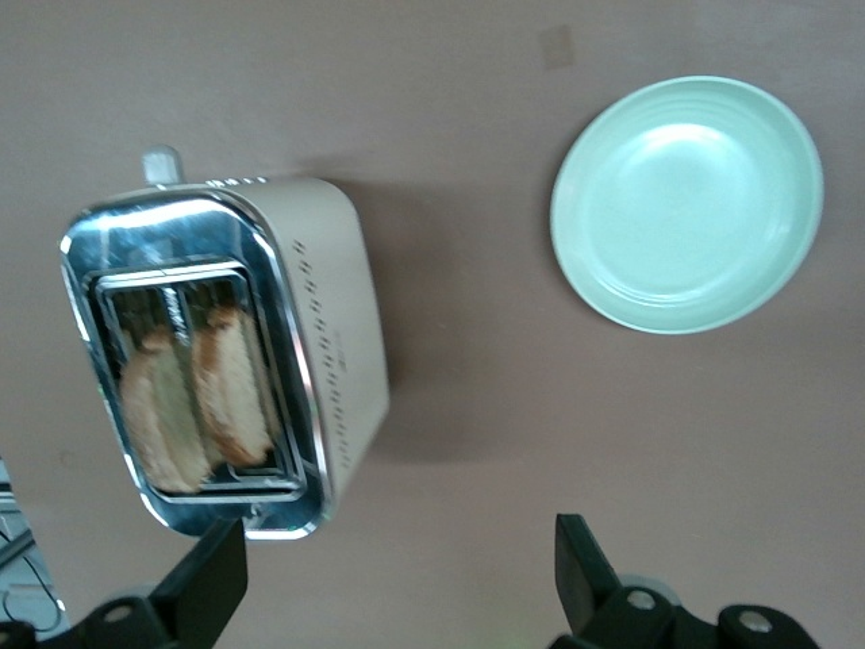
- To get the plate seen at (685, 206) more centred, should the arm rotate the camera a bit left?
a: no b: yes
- a
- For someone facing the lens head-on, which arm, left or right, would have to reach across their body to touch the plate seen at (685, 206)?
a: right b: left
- a
